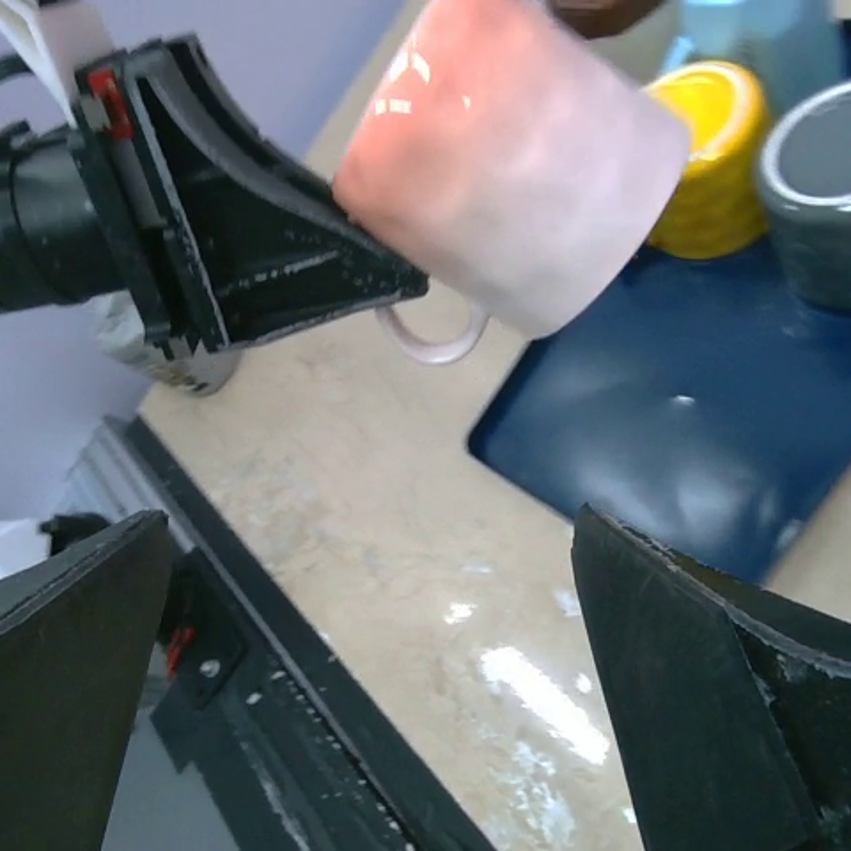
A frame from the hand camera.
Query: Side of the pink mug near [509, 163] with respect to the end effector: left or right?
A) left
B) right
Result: B
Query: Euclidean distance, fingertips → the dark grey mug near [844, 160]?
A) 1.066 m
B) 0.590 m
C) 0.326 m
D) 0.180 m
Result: C
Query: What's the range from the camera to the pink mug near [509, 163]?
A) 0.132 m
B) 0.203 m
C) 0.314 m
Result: B
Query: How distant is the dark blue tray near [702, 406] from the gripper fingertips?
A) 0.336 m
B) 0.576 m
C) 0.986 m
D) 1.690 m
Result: A
